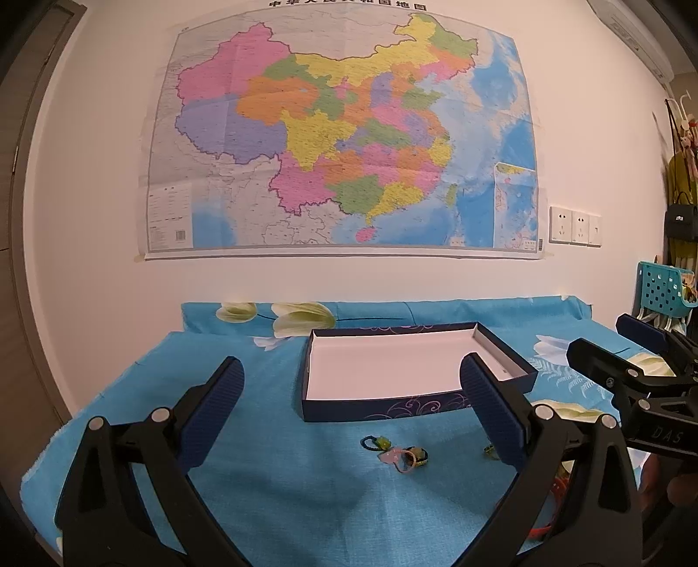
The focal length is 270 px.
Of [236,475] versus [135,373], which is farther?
[135,373]

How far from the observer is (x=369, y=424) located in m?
0.256

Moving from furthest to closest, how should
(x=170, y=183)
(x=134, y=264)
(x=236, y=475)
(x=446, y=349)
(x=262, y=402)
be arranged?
1. (x=134, y=264)
2. (x=170, y=183)
3. (x=446, y=349)
4. (x=262, y=402)
5. (x=236, y=475)

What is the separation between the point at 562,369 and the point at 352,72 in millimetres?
662

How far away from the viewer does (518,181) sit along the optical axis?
48.6 cm

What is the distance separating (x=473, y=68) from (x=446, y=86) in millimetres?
108

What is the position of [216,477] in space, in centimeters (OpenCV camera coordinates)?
(-11.6, 16.9, 16.3)

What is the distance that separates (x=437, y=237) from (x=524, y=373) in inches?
12.06

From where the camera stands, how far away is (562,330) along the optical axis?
1.440 ft

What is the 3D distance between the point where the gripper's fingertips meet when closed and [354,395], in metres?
0.204

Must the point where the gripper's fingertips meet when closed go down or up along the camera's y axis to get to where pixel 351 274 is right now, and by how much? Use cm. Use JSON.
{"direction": "up", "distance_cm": 4.9}

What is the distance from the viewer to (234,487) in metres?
0.156

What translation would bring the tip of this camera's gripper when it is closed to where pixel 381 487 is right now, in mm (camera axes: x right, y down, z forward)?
(25, 137, 44)

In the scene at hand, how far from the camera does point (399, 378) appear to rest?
34.1 centimetres

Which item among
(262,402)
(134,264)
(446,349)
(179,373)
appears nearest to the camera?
(262,402)

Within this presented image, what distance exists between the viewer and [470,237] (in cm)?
50.9

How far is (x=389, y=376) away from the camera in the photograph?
0.345m

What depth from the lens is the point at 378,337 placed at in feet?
1.425

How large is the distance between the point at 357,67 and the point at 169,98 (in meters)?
0.434

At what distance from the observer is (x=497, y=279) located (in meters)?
0.531

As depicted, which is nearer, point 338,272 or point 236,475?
point 236,475

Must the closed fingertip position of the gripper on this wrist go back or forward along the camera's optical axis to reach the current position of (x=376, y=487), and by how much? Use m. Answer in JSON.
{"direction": "forward", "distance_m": 0.043}

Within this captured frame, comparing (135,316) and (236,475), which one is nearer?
(236,475)

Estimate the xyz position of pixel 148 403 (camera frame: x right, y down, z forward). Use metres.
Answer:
(-0.250, 0.150, 0.233)

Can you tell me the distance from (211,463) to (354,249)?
419 mm

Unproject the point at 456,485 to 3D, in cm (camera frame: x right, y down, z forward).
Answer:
(9.1, 17.5, 16.7)

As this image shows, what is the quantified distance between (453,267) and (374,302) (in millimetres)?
176
